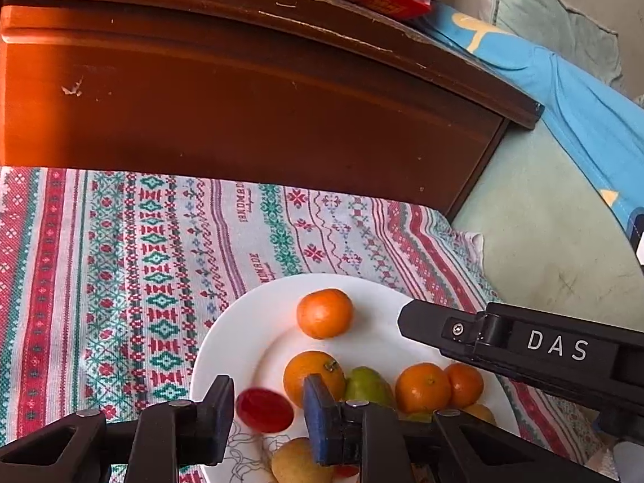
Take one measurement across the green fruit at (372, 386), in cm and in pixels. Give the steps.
True size: about 2.3 cm
Endpoints: (346, 382), (391, 389)
Size in the image = sqrt((391 - 346)^2 + (389 - 382)^2) = 46 px
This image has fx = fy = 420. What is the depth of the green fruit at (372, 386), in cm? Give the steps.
Distance = focal length * true size / size in the image = 420 * 2.3 / 46 = 21.0 cm
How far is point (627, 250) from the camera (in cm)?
23.7
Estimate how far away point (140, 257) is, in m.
0.246
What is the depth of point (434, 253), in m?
0.358
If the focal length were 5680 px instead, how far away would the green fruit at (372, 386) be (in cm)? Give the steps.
Distance = focal length * true size / size in the image = 5680 * 2.3 / 46 = 284.0 cm
